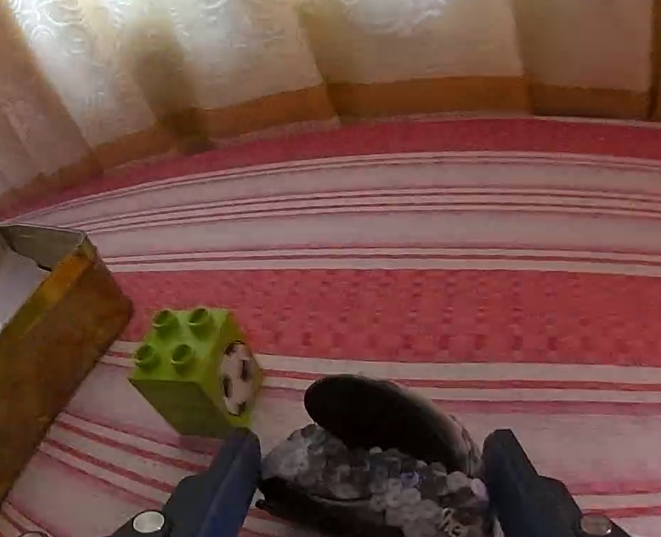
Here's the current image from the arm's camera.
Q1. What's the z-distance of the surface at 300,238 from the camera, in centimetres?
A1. Roughly 23.3 centimetres from the viewpoint.

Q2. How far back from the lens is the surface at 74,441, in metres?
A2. Maybe 0.162 metres.

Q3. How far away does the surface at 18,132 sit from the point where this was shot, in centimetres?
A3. That's 37.6 centimetres.

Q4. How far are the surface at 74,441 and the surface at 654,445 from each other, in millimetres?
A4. Just about 231 millimetres.

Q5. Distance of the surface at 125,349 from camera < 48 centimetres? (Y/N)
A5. Y.

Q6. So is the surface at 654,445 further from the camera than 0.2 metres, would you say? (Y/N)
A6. N.

